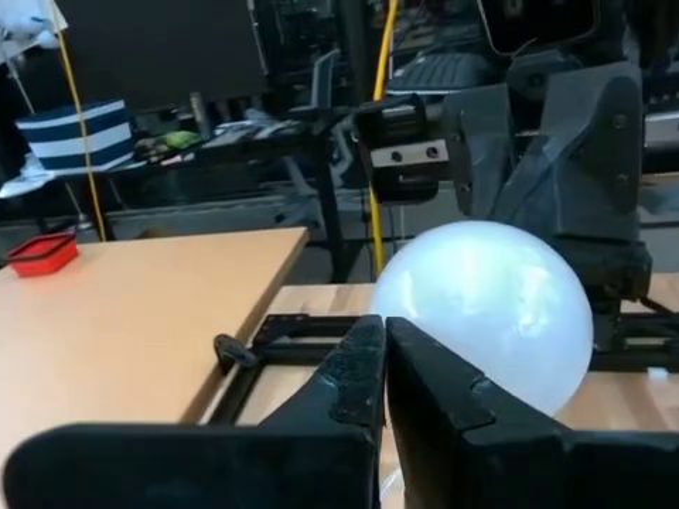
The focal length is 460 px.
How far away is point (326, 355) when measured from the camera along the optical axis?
526 millimetres

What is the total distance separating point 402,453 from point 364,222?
249.5 centimetres

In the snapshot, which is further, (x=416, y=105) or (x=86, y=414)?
(x=86, y=414)

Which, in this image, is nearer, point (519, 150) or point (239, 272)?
point (519, 150)

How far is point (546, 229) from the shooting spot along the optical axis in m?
0.153

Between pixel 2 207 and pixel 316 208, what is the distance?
264.5 cm

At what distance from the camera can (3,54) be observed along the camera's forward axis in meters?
3.193

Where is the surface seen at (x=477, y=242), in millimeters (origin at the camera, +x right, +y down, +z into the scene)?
(36, -3, 120)

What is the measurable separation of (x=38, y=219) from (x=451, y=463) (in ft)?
13.646

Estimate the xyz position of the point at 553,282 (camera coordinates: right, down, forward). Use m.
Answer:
(0.052, 0.007, 0.113)

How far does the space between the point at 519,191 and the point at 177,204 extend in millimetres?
3519

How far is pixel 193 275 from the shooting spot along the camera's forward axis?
2.676ft

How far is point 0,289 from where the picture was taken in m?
0.912

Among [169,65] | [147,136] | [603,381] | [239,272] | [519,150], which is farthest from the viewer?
[169,65]

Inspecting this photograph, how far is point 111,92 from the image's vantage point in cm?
322.0

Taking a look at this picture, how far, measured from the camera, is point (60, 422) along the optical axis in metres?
0.526

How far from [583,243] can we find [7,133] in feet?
12.827

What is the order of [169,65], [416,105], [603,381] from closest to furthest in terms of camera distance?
[416,105]
[603,381]
[169,65]

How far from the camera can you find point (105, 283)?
0.849 m

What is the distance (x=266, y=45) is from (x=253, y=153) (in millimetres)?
1694

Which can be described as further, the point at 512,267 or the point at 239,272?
the point at 239,272

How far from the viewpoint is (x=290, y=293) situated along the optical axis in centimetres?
68.6

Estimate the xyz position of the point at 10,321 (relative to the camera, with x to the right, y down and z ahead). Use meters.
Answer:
(-0.572, 0.117, 0.776)
